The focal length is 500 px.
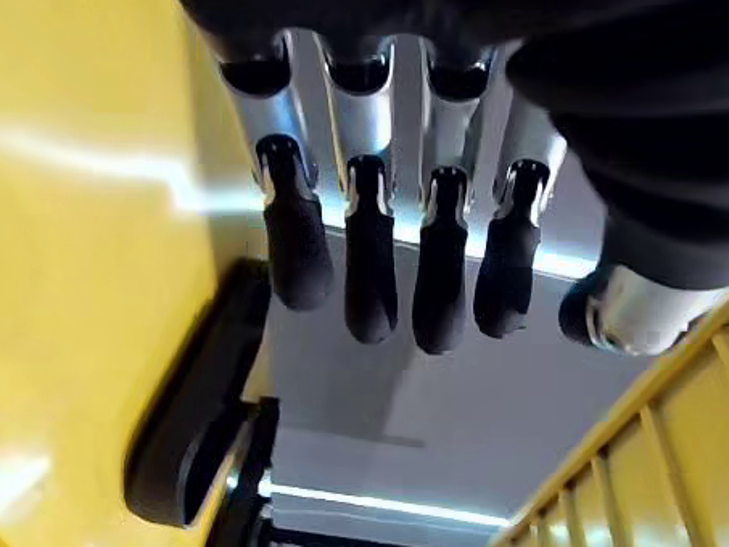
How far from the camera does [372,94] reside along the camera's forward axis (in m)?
0.131

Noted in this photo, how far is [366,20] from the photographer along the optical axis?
8.1cm

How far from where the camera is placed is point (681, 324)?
0.122 meters

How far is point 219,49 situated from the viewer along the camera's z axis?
4.27 inches

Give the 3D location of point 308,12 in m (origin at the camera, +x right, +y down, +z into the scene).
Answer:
(-0.009, -0.042, 0.088)

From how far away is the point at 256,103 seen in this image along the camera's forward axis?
0.131 metres

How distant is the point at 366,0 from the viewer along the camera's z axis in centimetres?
7.7

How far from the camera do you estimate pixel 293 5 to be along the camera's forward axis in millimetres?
86

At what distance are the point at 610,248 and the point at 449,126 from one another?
0.054m

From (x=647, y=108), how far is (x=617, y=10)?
13 mm

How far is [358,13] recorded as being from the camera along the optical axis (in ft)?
0.266

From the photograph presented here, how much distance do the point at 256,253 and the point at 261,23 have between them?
0.543 meters

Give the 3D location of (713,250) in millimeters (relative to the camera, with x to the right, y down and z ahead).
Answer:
(51, -4, 70)

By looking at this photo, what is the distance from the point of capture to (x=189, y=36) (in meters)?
0.369

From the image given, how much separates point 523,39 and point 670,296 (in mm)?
60

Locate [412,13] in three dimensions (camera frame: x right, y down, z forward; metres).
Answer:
(0.007, -0.036, 0.074)
